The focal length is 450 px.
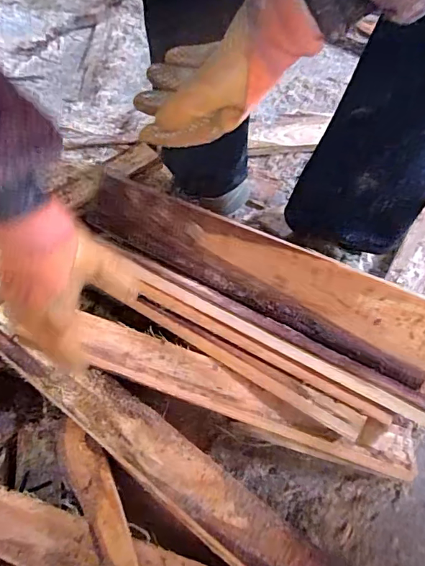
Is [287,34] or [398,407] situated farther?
[398,407]

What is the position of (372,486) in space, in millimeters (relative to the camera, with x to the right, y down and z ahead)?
(196, 253, 547)

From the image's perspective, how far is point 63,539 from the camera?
1.464 feet

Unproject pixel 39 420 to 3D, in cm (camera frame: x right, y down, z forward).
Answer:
(-22.2, 17.6, 54.4)

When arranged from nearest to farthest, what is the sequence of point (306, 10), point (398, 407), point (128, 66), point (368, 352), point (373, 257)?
point (306, 10) < point (398, 407) < point (368, 352) < point (373, 257) < point (128, 66)

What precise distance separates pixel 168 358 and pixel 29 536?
0.25 metres

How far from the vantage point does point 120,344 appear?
535mm

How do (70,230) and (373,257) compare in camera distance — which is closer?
(70,230)

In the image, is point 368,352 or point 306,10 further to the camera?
point 368,352

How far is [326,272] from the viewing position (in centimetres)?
47.1

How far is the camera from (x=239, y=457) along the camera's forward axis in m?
0.55

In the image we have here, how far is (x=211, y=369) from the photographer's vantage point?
54.6 centimetres

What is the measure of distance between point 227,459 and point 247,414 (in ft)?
0.26

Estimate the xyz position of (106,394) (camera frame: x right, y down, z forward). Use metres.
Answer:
(-0.123, 0.130, 0.500)

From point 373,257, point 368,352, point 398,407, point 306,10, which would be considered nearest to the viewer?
point 306,10

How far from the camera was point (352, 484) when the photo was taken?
544 mm

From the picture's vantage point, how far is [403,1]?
297 mm

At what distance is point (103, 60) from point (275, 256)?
791mm

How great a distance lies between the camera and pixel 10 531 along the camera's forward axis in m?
0.45

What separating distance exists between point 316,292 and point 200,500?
0.814 feet

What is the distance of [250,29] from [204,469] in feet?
1.33

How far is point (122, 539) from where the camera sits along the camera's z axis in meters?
0.42

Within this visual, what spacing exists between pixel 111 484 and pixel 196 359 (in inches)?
6.95
